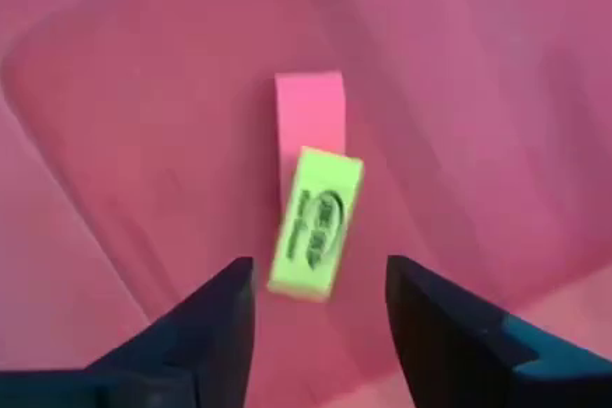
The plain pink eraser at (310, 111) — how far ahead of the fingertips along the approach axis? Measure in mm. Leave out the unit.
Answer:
51
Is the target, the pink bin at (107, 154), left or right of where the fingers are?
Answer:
left
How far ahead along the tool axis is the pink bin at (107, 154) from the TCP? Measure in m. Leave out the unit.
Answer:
0.052
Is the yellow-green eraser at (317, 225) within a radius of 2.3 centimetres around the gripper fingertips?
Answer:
Nope.
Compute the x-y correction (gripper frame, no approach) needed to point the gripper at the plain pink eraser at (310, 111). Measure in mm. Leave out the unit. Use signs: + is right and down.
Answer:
-2, -30
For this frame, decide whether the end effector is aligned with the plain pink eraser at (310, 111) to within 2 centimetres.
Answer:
Nope.
